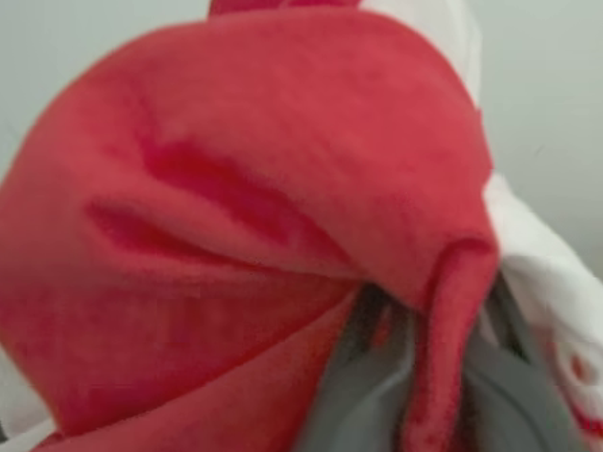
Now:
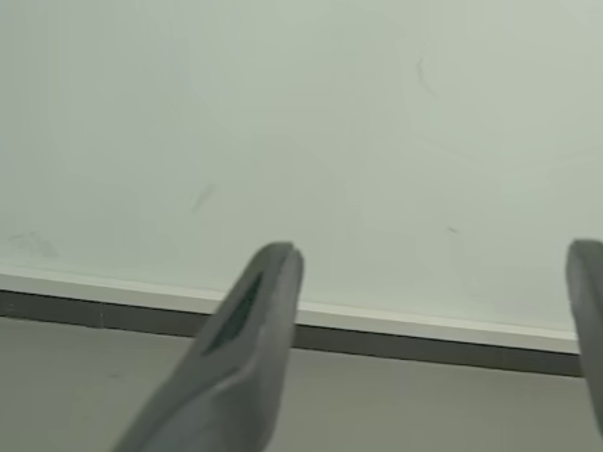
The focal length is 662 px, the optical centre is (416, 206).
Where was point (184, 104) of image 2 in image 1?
out of view
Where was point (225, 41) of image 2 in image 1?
out of view
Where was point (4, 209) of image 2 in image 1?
out of view
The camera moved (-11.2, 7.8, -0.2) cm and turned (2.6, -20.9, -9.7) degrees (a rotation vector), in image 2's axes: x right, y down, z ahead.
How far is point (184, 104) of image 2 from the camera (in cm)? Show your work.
Same point in image 1: out of view, so can't triangulate
Depth: about 66.2 cm
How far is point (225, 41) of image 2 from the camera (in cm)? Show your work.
Same point in image 1: out of view, so can't triangulate
Depth: about 63.4 cm
